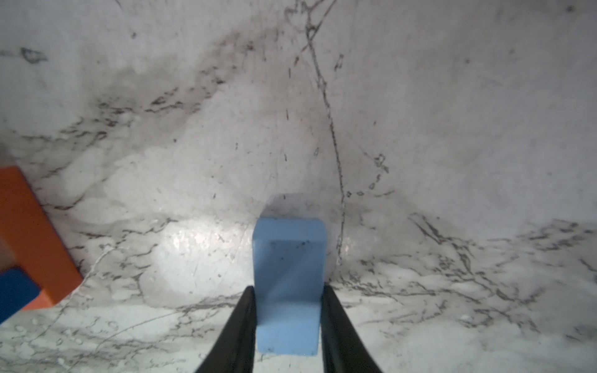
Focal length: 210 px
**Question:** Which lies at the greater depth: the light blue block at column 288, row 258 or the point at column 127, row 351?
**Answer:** the point at column 127, row 351

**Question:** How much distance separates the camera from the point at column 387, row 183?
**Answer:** about 85 millimeters

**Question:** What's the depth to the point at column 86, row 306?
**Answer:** about 115 millimeters

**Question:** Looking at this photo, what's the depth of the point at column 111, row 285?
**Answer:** about 109 millimeters

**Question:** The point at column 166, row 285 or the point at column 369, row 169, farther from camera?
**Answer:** the point at column 166, row 285

